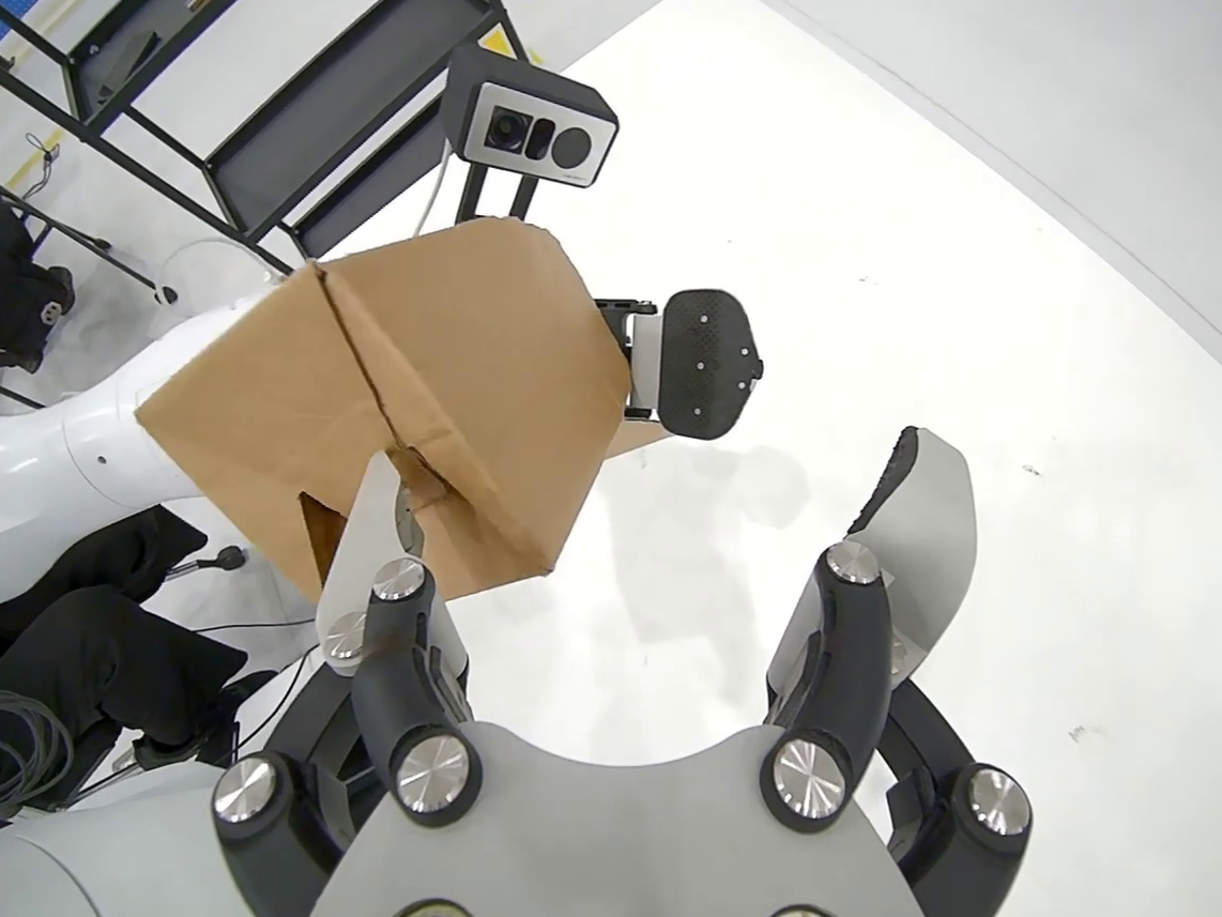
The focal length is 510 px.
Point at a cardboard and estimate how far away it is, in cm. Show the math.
Pixel: (371, 348)
Opposite edges: (296, 272), (550, 568)
Apparent size = √((550 - 296)² + (568 - 272)²) = 390 px
Actual size ≈ 9.5 cm
Distance from the camera = focal length × actual size / apparent size = 510 × 9.5 / 390 = 12.4 cm
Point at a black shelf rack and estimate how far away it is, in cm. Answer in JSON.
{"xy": [268, 168], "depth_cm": 106.5}
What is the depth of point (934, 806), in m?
0.071
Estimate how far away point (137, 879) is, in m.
0.256
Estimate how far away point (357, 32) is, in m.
1.133
